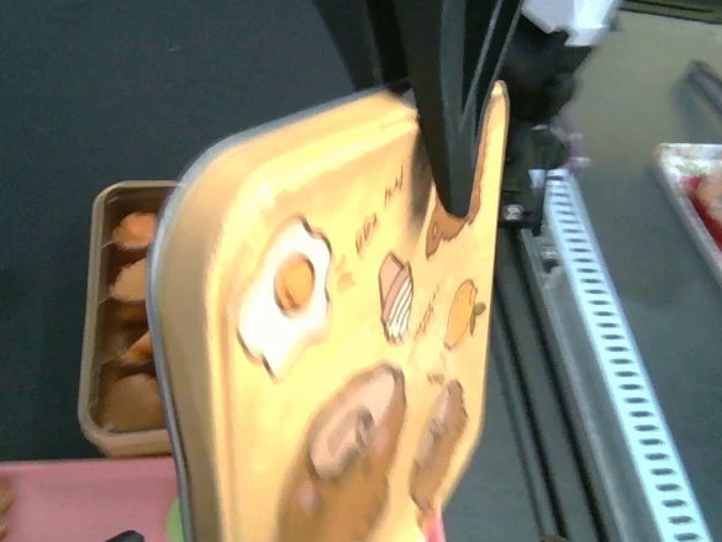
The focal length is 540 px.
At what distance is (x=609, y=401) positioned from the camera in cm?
43.2

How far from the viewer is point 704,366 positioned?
47.2 cm

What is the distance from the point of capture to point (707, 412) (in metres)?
0.447

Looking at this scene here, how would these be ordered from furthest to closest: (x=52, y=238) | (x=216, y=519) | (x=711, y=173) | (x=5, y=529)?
(x=711, y=173) > (x=52, y=238) > (x=5, y=529) > (x=216, y=519)

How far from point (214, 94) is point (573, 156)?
0.376 metres

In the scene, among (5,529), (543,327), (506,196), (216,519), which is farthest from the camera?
(506,196)

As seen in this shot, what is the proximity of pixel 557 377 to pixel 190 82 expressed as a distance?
0.428 metres

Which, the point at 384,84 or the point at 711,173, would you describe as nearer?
the point at 384,84

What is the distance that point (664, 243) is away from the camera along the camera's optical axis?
541 mm

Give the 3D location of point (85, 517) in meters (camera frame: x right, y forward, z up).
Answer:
(-0.162, 0.307, -0.145)

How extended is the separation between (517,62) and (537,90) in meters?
0.029

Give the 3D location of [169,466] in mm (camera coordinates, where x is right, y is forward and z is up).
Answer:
(-120, 330, -122)

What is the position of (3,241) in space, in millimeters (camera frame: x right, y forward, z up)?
(-268, 388, 22)

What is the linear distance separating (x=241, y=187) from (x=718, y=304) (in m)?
0.562

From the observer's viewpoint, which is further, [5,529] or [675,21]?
[675,21]

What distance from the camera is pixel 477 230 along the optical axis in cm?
20.4

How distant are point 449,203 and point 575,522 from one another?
0.328 metres

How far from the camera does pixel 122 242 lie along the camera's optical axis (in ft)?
1.192

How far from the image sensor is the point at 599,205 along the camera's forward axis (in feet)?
1.803

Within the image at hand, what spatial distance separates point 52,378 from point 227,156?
1.102 feet

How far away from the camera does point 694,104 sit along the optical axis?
685 mm

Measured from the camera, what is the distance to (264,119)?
20.14 inches
